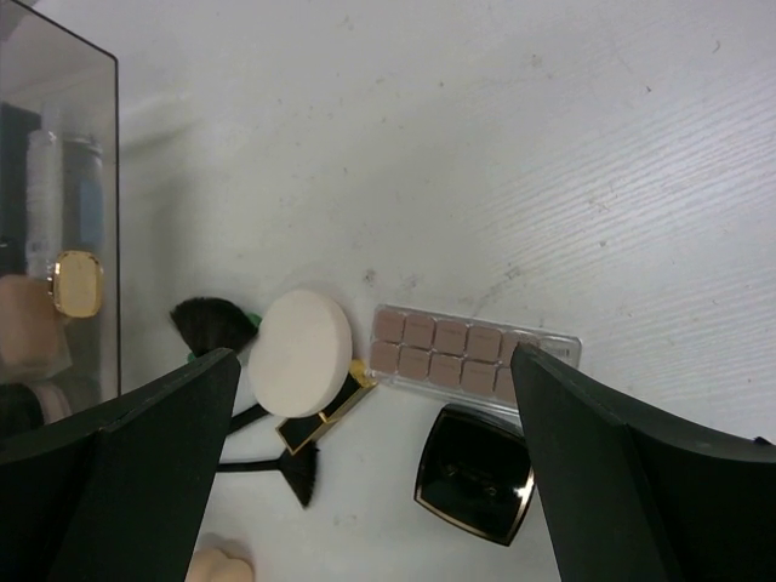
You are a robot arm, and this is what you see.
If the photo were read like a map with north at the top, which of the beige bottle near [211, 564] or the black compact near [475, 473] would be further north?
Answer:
The black compact
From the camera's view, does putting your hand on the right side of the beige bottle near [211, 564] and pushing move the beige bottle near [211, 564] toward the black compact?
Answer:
No
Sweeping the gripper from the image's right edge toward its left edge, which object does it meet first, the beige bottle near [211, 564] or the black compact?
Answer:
The black compact
